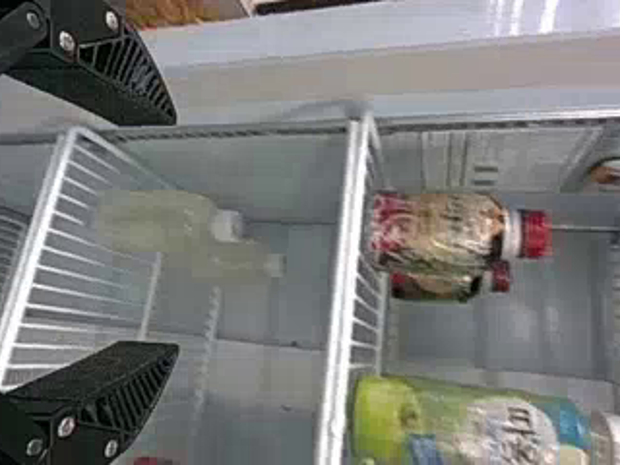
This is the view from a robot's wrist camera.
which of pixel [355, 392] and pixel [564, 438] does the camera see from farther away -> pixel [355, 392]
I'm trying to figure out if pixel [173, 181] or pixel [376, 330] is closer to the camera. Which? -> pixel [376, 330]
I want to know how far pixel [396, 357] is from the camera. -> approx. 23.3 inches
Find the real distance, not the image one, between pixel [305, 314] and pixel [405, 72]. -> approx. 17.1 inches
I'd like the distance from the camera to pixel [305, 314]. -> approx. 25.4 inches
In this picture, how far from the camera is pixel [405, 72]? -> approx. 11.3 inches
